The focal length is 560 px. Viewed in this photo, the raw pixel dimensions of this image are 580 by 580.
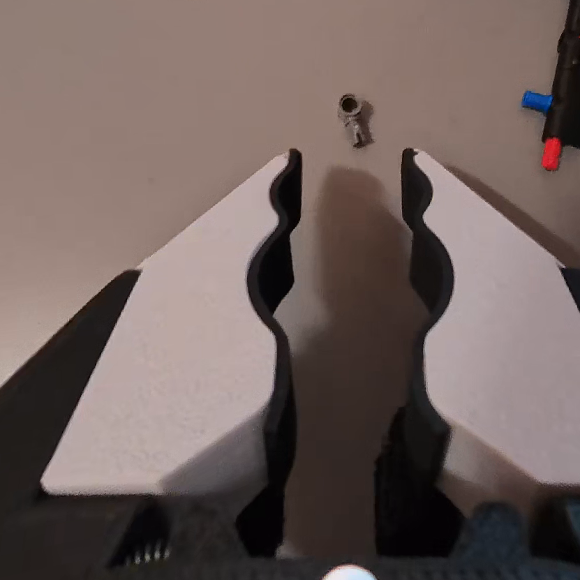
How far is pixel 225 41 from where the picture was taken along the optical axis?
7.01 inches

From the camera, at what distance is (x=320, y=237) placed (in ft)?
0.556

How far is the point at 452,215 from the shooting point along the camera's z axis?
0.337 feet

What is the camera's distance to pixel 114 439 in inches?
2.89

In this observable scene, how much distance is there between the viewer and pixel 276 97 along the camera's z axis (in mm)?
175

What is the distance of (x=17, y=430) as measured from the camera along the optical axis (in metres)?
0.076

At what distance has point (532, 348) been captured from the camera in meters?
0.078

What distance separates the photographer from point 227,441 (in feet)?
0.235
